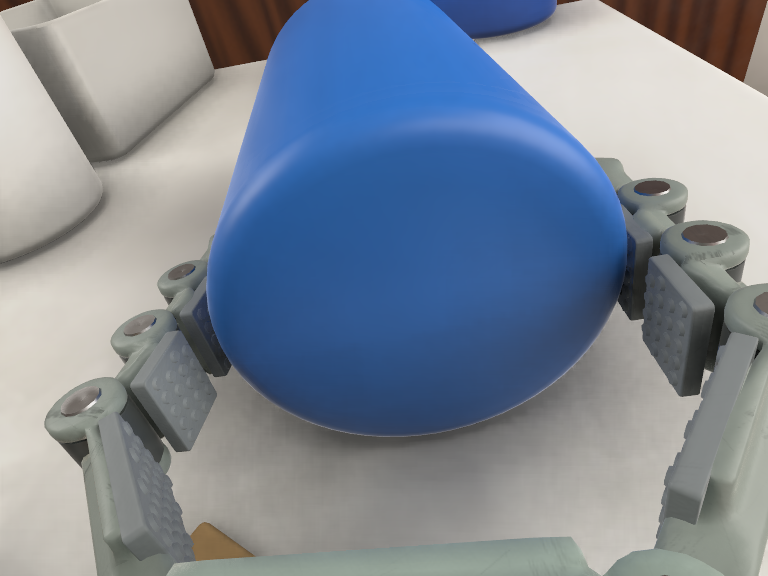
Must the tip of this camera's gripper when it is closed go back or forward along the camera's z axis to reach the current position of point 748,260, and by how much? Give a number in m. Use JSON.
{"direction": "forward", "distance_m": 0.021}

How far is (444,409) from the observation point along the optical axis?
12.7 centimetres

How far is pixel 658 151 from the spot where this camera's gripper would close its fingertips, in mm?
160

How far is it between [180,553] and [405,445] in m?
0.072

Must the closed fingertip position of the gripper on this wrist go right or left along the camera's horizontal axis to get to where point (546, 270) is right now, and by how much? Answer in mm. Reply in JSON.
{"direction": "right", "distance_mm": 26}

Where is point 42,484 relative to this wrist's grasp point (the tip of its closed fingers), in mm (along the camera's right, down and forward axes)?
(-112, 75, 0)

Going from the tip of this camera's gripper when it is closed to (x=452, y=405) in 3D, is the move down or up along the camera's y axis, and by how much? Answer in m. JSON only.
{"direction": "down", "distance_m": 0.045}

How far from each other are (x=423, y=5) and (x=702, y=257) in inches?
4.81

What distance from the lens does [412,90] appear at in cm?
8.5

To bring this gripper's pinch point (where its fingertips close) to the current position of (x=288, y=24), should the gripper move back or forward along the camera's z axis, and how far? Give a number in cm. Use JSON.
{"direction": "forward", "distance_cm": 3.6}

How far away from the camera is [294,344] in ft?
0.348

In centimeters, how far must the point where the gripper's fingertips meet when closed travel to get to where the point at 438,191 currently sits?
6.3

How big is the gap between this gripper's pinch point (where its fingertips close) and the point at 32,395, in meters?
0.151

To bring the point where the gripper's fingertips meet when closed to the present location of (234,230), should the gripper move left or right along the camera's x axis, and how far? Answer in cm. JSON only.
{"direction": "left", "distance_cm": 3.5}

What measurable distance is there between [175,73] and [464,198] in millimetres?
415

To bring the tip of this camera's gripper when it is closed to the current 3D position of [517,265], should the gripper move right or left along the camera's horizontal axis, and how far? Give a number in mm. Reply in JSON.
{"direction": "right", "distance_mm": 20}

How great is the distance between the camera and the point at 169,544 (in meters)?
0.075

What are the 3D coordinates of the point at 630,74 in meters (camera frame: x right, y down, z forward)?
(0.158, -0.137, 0.312)

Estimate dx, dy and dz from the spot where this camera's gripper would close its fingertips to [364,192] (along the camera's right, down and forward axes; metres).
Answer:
(-0.011, -0.002, -0.064)

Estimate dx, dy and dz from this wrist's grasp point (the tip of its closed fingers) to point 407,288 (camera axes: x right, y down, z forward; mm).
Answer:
(-2, 15, -49)
